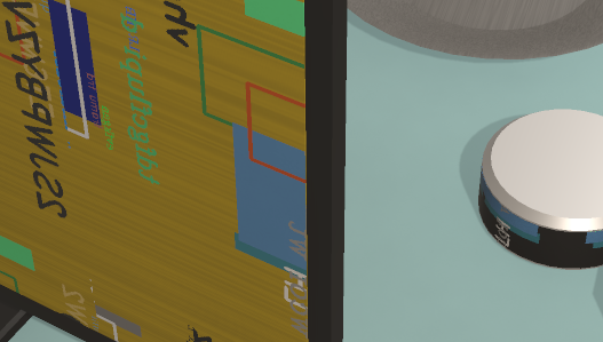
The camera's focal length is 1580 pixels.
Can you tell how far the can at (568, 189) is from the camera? around 75.6 cm
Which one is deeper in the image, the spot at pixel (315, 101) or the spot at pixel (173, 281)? the spot at pixel (173, 281)
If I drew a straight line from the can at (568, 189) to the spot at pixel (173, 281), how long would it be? around 26.6 cm
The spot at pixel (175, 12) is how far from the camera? around 46.5 cm
